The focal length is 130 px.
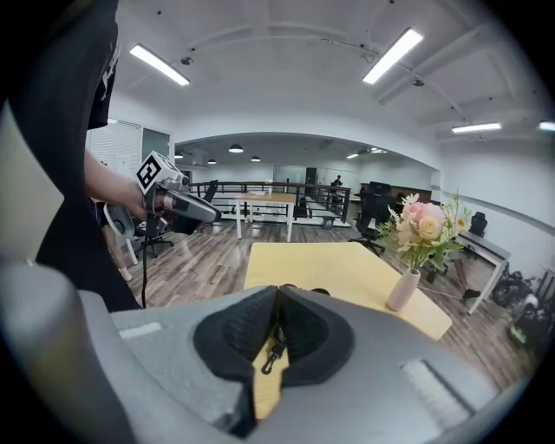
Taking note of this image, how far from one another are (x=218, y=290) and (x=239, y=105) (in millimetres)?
3649

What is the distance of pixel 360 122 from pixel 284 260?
150.25 inches

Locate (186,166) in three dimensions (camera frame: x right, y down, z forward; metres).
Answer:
(-4.064, -2.412, 4.768)

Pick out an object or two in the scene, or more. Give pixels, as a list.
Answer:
- small metal clasp (273, 356)

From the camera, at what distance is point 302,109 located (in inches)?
94.77

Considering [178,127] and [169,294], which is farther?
[178,127]

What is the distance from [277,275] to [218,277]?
49.43 inches

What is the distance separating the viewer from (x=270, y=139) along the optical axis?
175.40 inches

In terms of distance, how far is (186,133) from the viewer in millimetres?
2639

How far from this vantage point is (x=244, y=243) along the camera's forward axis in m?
2.202

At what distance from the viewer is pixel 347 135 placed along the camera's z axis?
2.630 m

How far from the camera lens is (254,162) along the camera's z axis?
483.1 cm

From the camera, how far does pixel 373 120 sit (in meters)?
2.400

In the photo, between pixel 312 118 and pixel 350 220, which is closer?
pixel 312 118

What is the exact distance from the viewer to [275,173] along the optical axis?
4833 mm

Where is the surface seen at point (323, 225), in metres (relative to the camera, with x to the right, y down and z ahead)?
(1.067, 0.095, 3.070)

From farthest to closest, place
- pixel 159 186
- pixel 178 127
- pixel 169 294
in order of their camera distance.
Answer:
pixel 178 127 → pixel 169 294 → pixel 159 186

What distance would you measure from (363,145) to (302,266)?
3.895 metres
